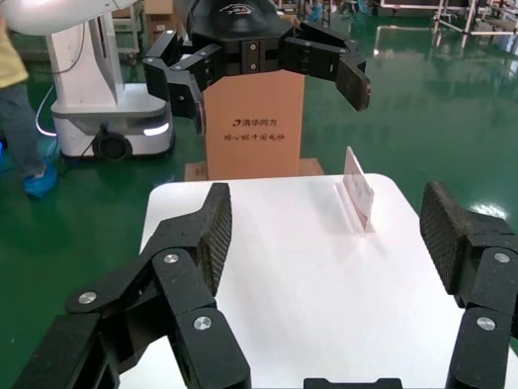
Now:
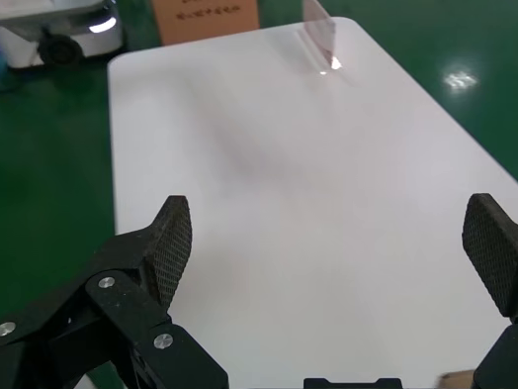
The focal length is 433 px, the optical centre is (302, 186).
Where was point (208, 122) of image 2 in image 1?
[232, 279]
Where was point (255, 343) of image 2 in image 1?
out of view
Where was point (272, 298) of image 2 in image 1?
out of view
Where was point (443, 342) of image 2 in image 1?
out of view
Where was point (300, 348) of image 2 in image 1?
out of view
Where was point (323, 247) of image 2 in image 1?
out of view
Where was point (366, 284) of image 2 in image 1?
out of view
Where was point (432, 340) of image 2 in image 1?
out of view
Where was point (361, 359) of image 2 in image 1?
out of view
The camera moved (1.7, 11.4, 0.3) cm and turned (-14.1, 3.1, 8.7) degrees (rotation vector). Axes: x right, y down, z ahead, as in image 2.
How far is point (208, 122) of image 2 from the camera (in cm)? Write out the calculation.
In image 1: (232, 279)
Lens distortion: small
With the camera's turn undone = (232, 279) rotated by (14.1, -3.1, -8.7) degrees = (216, 183)
Parallax in y = 183 - 122 = 61 px
Pixels from centre = 183 - 186 = -3 px
Depth = (focal length * move down - pixels from centre * move ahead) / parallax = (433 * 11.4 - (-3) * 0.3) / 61 = (4936.2 - (-0.9)) / 61 = 4937.1 / 61 = 80.9 cm
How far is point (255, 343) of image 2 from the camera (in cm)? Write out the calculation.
In image 1: out of view, so can't triangulate
Depth ≈ 51.1 cm
